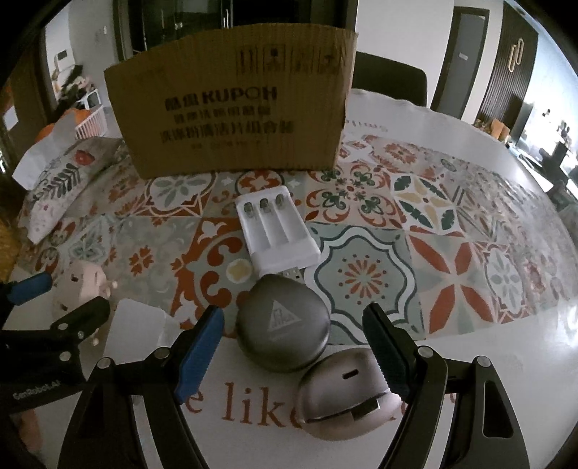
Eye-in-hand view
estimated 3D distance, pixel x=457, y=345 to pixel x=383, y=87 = 762 mm
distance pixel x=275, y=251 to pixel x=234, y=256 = 36 mm
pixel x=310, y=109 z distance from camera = 157 mm
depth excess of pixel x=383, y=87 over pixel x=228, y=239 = 374 mm
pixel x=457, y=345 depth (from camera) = 125 mm
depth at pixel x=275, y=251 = 149 mm
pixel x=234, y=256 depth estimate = 165 mm
